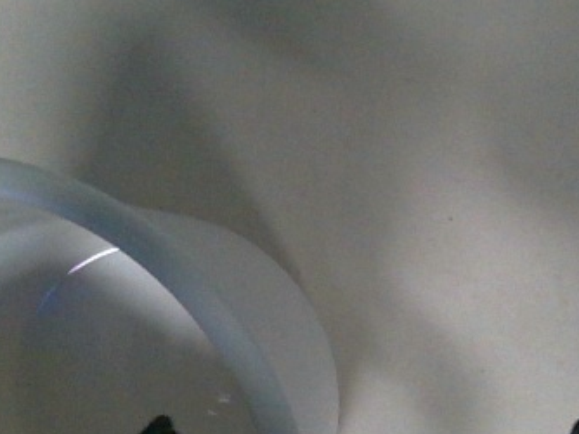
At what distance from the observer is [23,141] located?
173 millimetres

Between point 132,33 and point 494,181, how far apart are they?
9.2 cm

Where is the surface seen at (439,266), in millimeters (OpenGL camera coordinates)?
(34, -11, -156)

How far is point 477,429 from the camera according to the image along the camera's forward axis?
152 mm

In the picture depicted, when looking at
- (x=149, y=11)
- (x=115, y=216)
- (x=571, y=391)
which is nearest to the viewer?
(x=115, y=216)

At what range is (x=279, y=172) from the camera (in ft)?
0.54

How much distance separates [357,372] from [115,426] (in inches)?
2.36

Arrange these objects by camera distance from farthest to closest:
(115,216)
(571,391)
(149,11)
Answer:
(149,11) > (571,391) > (115,216)

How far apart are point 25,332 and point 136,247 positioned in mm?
105

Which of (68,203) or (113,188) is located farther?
(113,188)

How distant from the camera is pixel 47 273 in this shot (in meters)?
0.16

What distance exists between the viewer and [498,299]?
0.15m

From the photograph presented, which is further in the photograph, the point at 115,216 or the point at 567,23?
the point at 567,23

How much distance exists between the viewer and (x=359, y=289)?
158mm

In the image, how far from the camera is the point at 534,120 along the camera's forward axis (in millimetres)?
155

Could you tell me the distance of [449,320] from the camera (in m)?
0.15

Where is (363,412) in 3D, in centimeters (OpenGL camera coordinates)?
(1.7, -4.5, -15.6)

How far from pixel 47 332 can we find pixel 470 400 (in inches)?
4.01

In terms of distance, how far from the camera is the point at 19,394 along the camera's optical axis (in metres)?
0.17

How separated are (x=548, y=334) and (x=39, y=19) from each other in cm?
14.2

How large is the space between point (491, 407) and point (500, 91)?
71mm

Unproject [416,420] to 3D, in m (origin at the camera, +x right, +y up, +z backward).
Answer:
(0.029, -0.047, -0.154)

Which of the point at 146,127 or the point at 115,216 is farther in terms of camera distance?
the point at 146,127
